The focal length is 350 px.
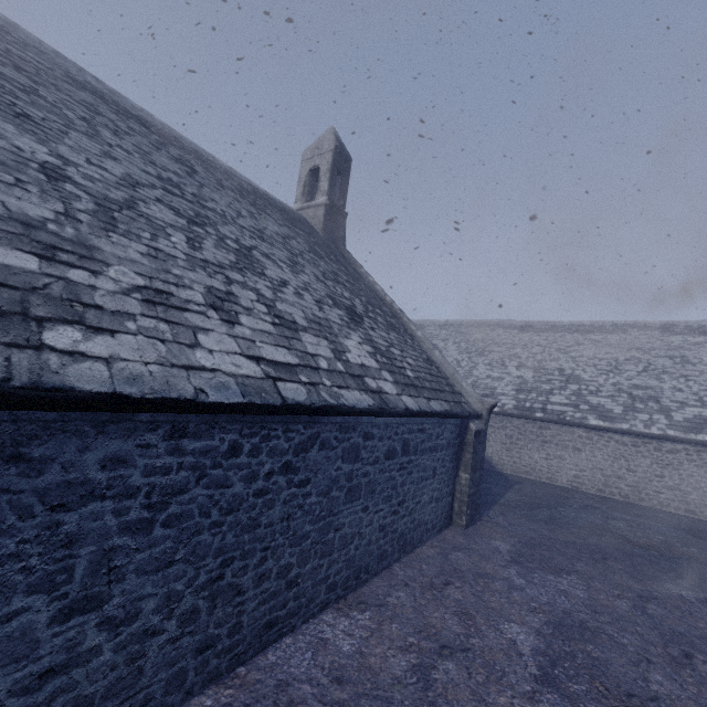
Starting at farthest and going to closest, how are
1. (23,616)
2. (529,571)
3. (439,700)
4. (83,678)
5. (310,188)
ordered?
(310,188) > (529,571) > (439,700) > (83,678) > (23,616)

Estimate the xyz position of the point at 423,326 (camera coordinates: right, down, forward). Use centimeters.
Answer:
(546, -211, 2750)

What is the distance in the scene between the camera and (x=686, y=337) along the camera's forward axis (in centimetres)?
1844

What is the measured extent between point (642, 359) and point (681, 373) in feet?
5.80

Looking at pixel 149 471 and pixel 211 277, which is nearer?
pixel 149 471

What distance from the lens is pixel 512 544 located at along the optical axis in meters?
8.30

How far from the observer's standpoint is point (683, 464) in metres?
13.7

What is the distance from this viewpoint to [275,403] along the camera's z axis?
3771 millimetres

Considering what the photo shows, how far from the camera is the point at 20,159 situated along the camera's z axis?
3.75 meters

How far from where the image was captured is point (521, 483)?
50.1 ft

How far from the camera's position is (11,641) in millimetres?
2307

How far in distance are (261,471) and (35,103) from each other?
233 inches

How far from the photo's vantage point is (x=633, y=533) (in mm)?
10398

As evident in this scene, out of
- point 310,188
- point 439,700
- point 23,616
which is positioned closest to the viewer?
point 23,616

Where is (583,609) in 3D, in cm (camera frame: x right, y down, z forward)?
(384, 426, 589)

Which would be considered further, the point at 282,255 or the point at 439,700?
the point at 282,255

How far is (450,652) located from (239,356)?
14.9 ft

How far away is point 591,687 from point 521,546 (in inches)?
166

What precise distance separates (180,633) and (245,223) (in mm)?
6884

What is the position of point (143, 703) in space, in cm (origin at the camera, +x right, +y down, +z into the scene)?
(-179, 297, 301)

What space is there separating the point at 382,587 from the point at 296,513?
8.34ft

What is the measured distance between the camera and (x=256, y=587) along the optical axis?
3.95m
